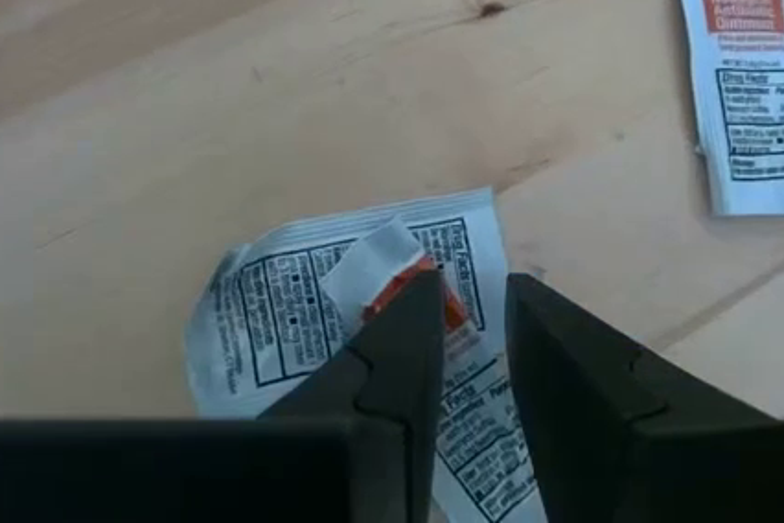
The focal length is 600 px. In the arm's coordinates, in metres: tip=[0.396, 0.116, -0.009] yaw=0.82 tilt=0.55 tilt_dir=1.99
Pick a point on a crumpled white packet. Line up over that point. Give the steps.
Crumpled white packet: at (310, 312)
Where the gripper would land: (472, 294)
Gap right in the picture ≈ -0.029 m
Gap up in the picture ≈ -0.003 m
Picture right, in the arm's axes = (cos(yaw), sin(yaw)) = (cos(0.82), sin(0.82)) = (0.682, 0.731)
Picture up, in the arm's axes = (-sin(yaw), cos(yaw)) = (-0.731, 0.682)
Move = gap right · picture right + gap up · picture up = -0.029 · (0.682, 0.731) + (-0.003) · (-0.731, 0.682) = (-0.018, -0.023) m
Target = tip + move = (0.396, 0.116) + (-0.018, -0.023) = (0.378, 0.093) m
Distance to move = √((-0.018)² + (-0.023)²) = 0.029 m
Lined up before moving (within 0.02 m)? 0.029 ≥ 0.02, so no
